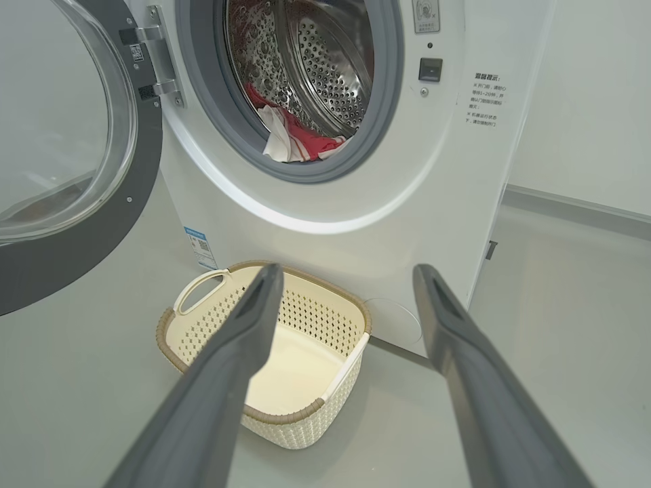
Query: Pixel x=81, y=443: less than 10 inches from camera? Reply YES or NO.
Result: NO.
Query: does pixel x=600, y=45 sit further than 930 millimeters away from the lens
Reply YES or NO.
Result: NO.
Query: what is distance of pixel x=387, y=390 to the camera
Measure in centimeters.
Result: 49.2 centimeters.
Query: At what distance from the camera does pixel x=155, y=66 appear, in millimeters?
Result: 428 millimeters.
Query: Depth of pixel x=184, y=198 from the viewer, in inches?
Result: 23.5 inches.
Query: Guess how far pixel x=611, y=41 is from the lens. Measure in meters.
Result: 0.607 meters.
